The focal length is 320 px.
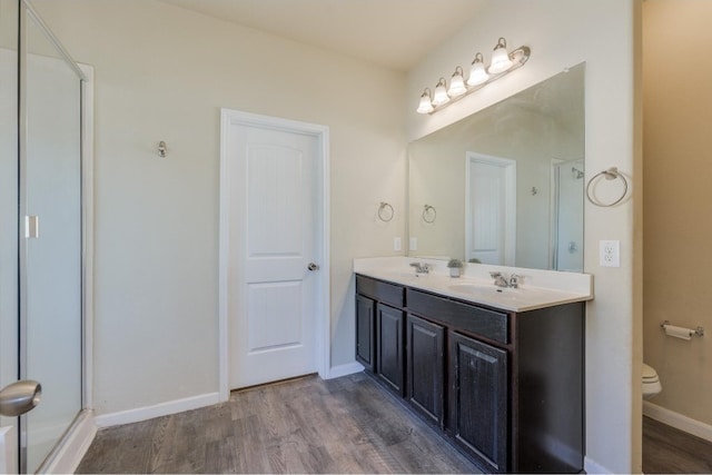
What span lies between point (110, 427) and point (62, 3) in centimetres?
249

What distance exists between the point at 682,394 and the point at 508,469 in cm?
136

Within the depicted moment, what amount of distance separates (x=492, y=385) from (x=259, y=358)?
5.61 feet

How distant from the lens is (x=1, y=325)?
50.5 inches

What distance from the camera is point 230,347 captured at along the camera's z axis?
2354 mm

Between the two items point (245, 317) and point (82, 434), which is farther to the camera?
point (245, 317)

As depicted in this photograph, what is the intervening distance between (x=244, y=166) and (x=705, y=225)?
2.90 metres

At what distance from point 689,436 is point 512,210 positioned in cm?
157

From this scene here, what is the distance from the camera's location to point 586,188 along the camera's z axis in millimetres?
1579

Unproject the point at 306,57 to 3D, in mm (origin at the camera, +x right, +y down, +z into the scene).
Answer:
(-391, -1422, 2525)

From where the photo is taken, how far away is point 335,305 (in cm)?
263

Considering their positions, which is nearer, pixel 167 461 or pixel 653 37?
pixel 167 461

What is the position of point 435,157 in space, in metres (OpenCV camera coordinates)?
(0.67, -0.67, 2.68)

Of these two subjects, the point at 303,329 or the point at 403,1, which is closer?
the point at 403,1

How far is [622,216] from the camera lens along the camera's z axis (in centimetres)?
144

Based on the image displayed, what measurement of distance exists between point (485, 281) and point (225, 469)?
1818mm

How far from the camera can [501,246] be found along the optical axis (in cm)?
210

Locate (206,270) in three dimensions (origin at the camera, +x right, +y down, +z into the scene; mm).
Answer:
(-1023, 228, 2188)

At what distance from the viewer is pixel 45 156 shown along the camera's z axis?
1.58 meters

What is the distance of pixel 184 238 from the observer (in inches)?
83.5

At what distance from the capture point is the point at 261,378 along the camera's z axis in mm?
2469
